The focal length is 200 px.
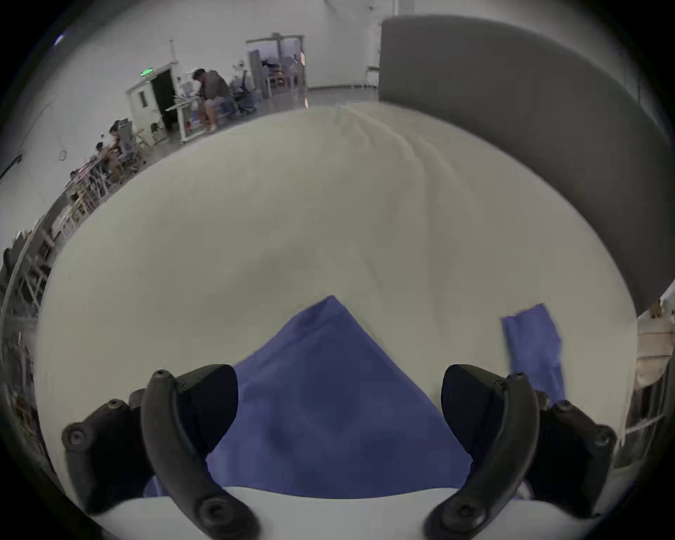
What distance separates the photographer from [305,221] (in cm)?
23.4

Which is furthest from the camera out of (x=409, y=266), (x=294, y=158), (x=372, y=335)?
(x=294, y=158)

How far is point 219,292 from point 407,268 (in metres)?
0.191

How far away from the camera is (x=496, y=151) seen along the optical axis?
43.2 centimetres

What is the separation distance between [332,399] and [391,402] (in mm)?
43

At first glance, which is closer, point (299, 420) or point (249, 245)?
point (299, 420)

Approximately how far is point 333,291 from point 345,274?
22 millimetres

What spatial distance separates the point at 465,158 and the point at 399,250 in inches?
14.82

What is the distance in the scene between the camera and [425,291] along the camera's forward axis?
0.579 feet

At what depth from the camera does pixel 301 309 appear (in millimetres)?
171

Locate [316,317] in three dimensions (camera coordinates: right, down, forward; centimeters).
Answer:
(-1.8, 4.0, 16.6)

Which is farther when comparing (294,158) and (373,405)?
(294,158)

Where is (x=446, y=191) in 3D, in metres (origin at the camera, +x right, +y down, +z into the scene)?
(0.172, -0.127, 0.273)

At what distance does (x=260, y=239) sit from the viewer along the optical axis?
0.220 m

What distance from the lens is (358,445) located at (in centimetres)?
10.5

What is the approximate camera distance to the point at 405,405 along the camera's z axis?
0.121m

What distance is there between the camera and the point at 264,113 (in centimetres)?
282.7

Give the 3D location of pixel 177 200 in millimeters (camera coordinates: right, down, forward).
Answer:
(-313, -138, 294)

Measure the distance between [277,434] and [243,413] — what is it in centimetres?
3.1

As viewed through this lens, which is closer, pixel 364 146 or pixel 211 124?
pixel 364 146

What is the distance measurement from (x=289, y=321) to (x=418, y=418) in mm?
130

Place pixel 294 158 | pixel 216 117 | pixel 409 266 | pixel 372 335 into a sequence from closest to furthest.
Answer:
pixel 372 335
pixel 409 266
pixel 294 158
pixel 216 117

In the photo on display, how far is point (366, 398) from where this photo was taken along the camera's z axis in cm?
12.5
